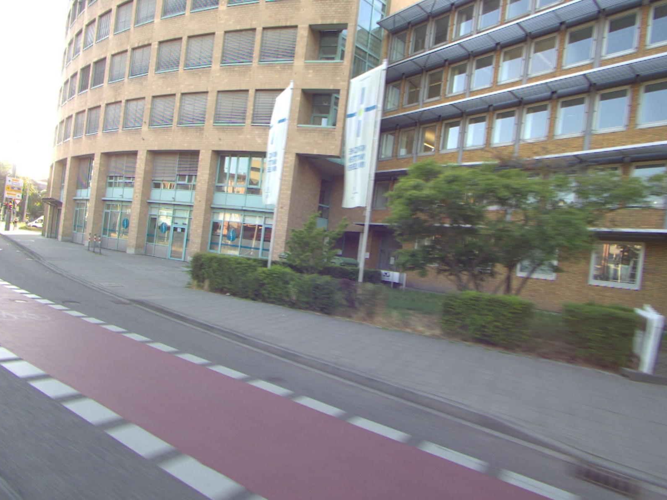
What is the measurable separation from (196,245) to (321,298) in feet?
54.5

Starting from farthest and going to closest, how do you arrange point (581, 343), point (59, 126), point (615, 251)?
1. point (59, 126)
2. point (615, 251)
3. point (581, 343)

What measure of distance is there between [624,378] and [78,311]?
33.3 ft

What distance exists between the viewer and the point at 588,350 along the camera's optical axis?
7925mm

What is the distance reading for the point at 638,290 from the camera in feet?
55.0

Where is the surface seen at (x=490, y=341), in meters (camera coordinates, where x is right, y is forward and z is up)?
(3.18, 8.48, -1.80)

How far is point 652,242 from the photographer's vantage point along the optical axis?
16597 millimetres

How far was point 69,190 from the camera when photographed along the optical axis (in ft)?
108

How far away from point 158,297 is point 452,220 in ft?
25.8

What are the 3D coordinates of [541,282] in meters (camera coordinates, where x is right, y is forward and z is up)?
(9.48, 19.35, -1.43)

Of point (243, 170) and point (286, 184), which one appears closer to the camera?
point (286, 184)

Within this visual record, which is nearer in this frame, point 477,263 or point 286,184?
point 477,263

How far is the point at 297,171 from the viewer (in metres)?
23.8

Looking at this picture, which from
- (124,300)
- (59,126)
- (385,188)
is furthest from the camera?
(59,126)

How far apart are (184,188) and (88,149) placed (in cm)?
1024

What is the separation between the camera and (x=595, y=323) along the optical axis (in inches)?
302

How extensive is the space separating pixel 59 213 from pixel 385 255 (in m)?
30.6

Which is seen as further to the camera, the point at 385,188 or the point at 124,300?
the point at 385,188

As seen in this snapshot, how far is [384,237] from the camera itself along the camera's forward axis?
2802 cm

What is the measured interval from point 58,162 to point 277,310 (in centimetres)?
3697

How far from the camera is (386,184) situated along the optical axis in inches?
1053

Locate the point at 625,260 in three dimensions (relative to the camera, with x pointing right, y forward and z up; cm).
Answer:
(1405, 2070, -50)

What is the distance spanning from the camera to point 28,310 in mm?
7133
